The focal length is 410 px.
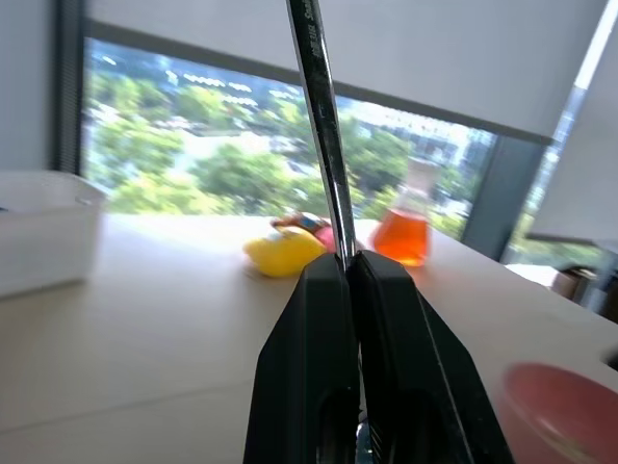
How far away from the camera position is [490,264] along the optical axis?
29.95 inches

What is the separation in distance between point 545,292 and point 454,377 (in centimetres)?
73.1

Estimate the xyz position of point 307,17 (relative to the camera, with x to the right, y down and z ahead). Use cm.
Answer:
(0.0, -4.6, 8.9)

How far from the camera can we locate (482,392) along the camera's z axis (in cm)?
6.2

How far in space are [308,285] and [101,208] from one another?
0.376 metres

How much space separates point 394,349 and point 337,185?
4.3 cm

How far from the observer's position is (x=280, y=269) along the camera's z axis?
0.521m

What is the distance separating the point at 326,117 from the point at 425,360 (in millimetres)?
55

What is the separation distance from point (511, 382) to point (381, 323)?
0.346 m

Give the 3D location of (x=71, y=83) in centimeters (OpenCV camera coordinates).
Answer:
(-38.1, -23.8, 67.1)

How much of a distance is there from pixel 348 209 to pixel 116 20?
0.802m

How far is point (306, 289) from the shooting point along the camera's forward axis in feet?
0.256

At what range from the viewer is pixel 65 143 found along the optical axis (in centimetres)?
68.2

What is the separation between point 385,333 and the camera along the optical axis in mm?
67

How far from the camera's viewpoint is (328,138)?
0.310 feet

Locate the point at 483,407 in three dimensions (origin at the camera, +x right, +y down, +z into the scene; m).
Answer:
(0.025, 0.025, 0.060)

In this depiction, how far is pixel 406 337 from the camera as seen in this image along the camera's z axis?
0.217 ft

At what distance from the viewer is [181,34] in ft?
2.547
